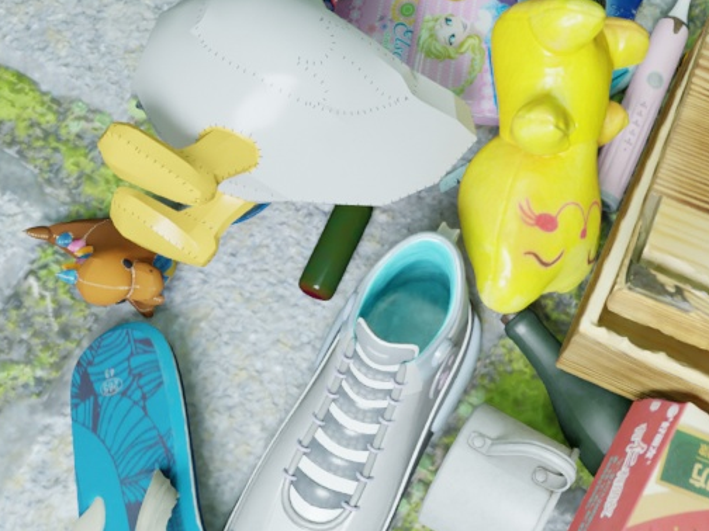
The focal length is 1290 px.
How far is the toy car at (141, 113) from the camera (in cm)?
84.1
